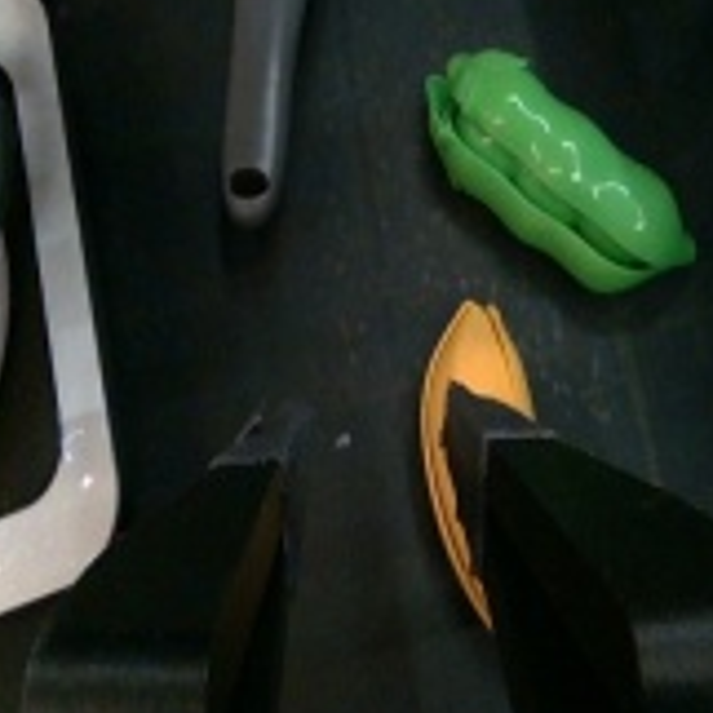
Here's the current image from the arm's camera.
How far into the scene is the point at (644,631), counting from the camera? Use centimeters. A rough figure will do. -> 7 cm.
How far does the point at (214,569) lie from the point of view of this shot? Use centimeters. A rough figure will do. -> 8 cm.
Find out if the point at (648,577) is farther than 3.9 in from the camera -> No.
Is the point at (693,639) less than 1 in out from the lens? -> No.
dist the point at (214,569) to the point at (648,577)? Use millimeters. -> 50 mm.
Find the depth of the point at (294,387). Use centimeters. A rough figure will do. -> 22 cm.
